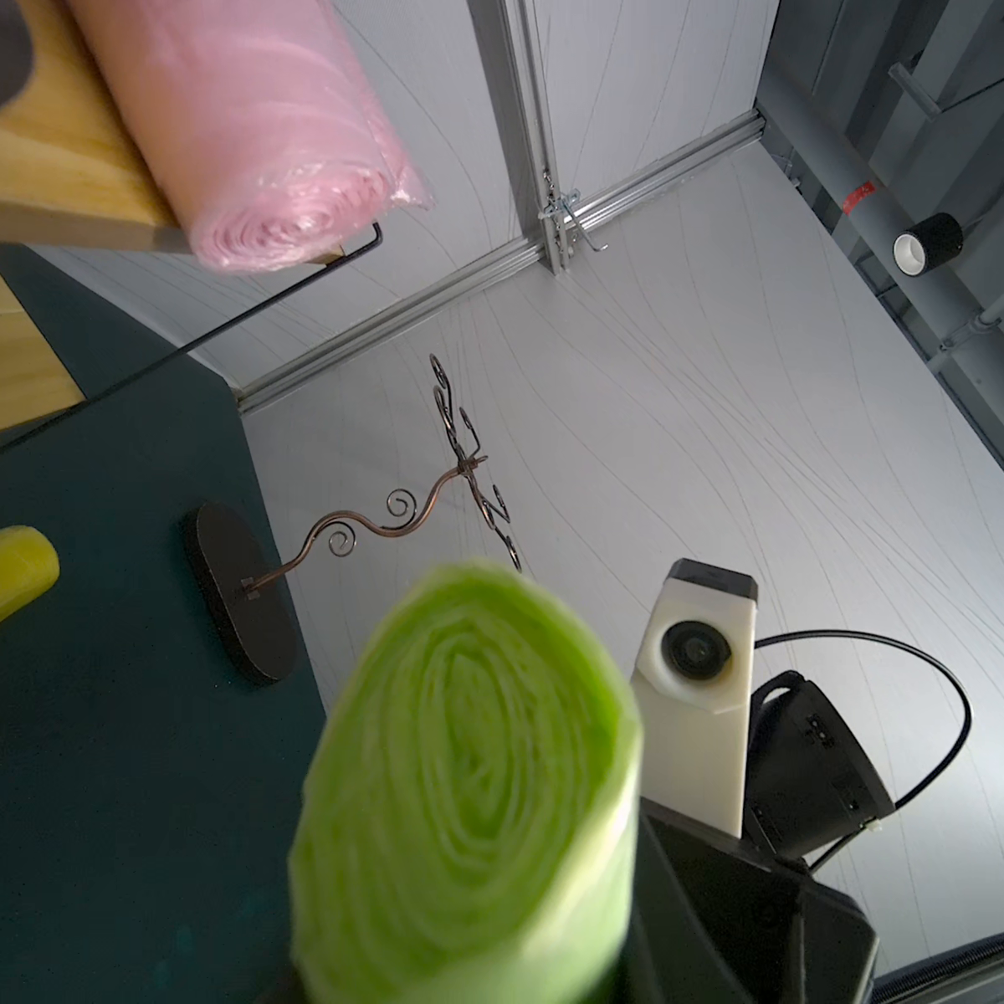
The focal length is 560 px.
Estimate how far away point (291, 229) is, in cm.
12.6
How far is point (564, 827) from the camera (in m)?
0.069
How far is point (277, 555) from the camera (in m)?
0.830
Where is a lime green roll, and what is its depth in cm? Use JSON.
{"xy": [463, 842], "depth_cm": 7.0}
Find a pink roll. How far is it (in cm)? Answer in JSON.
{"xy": [274, 151], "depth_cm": 10.9}
